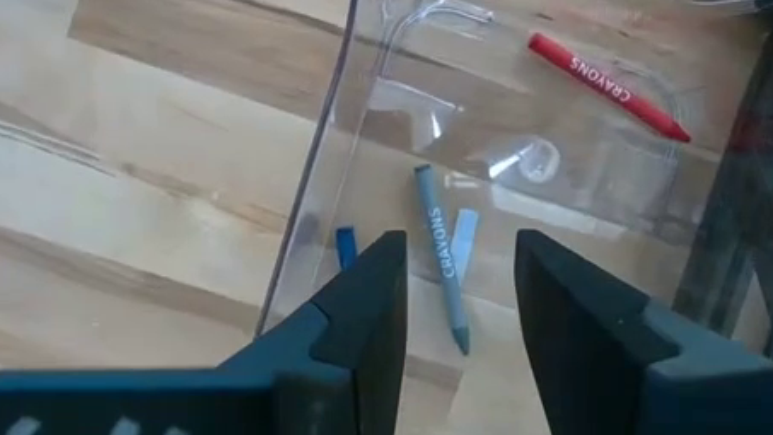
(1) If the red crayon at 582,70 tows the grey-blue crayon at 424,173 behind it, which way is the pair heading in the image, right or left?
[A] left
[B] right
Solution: [B] right
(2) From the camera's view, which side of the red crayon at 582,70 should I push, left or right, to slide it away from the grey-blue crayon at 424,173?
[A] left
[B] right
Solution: [A] left
